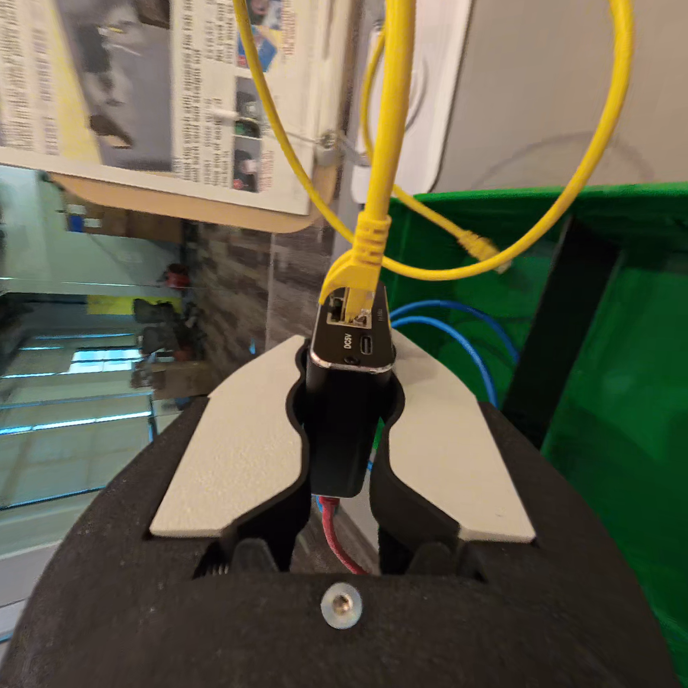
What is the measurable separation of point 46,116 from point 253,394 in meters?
0.323

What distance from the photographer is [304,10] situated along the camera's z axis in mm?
279

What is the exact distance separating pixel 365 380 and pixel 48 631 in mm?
69

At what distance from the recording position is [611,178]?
0.805 feet

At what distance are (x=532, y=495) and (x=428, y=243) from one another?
0.284 m

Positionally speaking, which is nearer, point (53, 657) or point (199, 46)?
point (53, 657)

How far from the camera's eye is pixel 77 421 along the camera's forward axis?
4.679 meters

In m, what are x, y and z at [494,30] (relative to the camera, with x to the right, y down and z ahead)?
(0.133, -0.273, 0.322)

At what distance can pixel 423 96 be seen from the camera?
1.278 feet

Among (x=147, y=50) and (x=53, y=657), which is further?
(x=147, y=50)

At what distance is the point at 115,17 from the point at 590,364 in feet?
1.391

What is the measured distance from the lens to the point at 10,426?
435.8 centimetres

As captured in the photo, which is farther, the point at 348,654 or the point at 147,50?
the point at 147,50

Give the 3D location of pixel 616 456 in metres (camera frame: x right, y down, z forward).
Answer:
(0.192, 0.080, 0.239)

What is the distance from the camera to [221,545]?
60mm

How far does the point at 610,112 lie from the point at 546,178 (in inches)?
6.36

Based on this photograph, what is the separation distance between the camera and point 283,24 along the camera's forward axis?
0.919 ft

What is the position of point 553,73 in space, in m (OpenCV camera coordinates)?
(0.161, -0.206, 0.278)

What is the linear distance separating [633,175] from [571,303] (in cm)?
9.7

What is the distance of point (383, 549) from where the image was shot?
0.284 m

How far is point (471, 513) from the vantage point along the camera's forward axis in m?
0.064
